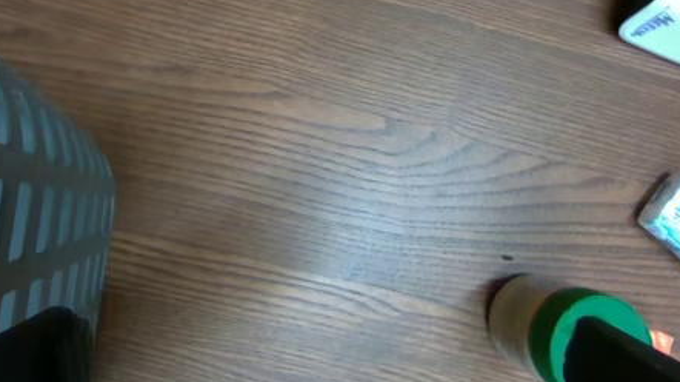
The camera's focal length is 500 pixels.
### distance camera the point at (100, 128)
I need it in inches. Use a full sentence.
The point at (100, 128) sits 13.6 in from the camera.

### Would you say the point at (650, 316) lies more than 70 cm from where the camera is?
No.

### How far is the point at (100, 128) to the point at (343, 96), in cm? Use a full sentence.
The direct distance between the point at (100, 128) and the point at (343, 96) works out to 17.5 cm.

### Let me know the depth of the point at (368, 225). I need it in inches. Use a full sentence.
The camera sees the point at (368, 225) at a depth of 14.5 in.

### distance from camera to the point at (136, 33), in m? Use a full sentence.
From the viewpoint of this photo, the point at (136, 33) is 0.349 m away.

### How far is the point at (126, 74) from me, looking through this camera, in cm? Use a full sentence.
The range from the camera to the point at (126, 74) is 34.7 cm.

